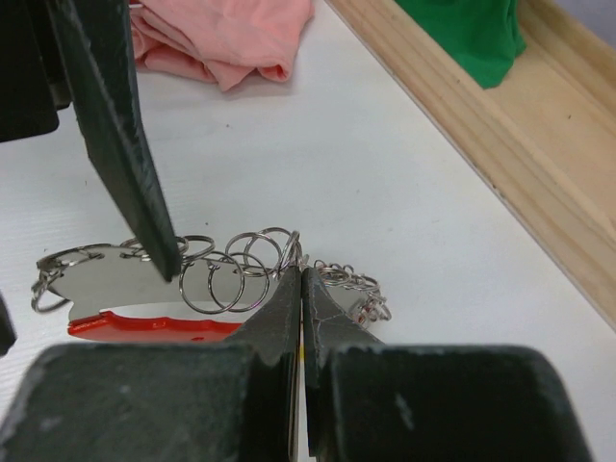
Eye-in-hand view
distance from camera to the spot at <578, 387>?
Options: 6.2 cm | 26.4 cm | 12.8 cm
26.4 cm
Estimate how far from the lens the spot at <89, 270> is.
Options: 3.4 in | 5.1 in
5.1 in
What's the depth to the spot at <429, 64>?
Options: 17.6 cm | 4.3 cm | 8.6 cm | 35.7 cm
35.7 cm
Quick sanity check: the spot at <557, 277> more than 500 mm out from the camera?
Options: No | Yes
No
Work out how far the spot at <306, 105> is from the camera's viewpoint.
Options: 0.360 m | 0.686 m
0.360 m
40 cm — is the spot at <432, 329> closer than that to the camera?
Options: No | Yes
Yes
